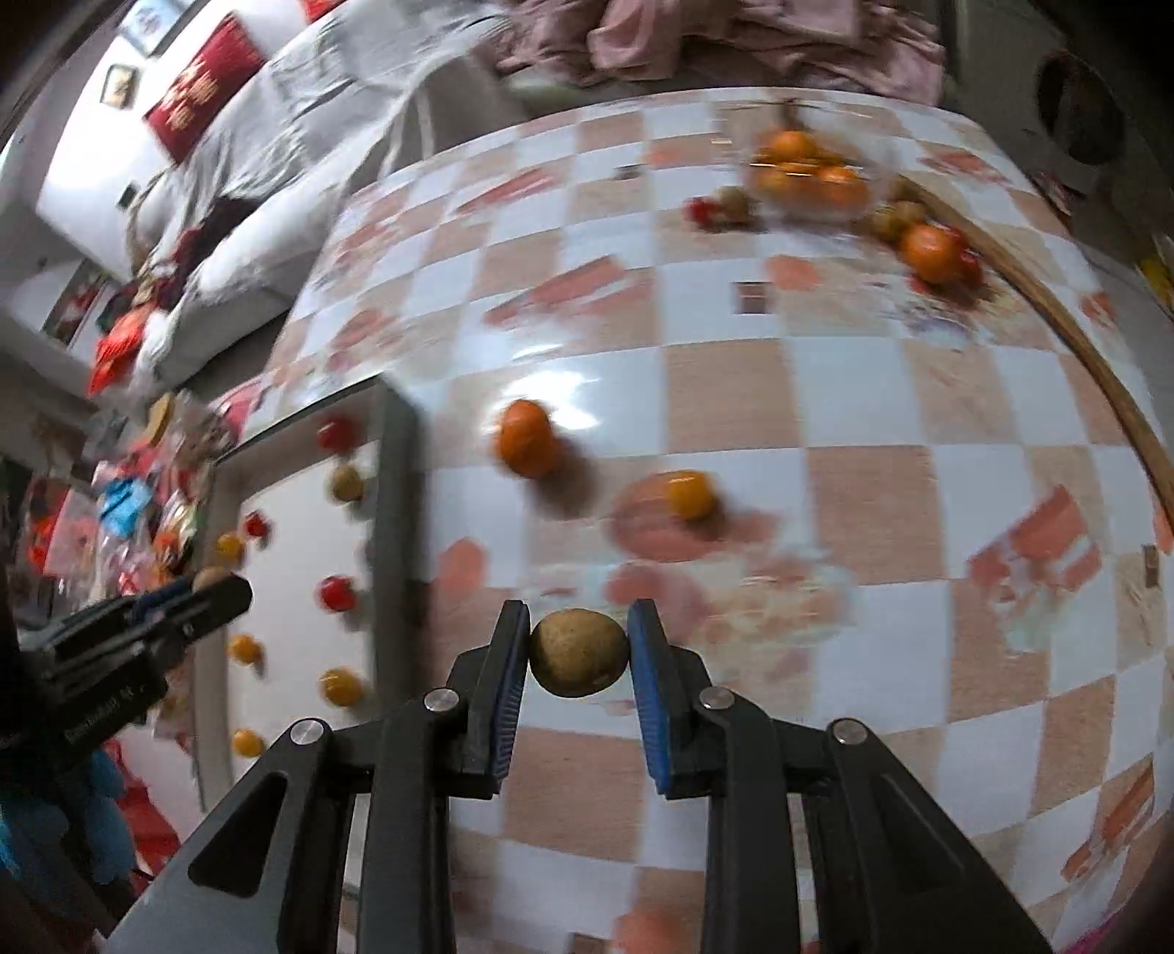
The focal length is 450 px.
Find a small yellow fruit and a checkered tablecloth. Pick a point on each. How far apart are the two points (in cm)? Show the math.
Small yellow fruit: pixel (690, 494), depth ~ 17.9 cm
Checkered tablecloth: pixel (734, 382), depth ~ 20.7 cm
Difference across the image ~ 6.4 cm
Depth difference = 20.7 - 17.9 = 2.8 cm
Distance = sqrt(difference across the image**2 + depth difference**2) = sqrt(6.4**2 + 2.8**2) = 7.0 cm
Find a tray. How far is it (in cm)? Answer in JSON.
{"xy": [397, 470], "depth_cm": 23.1}
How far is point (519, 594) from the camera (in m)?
0.21
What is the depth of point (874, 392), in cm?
18.1
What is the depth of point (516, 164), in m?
0.35
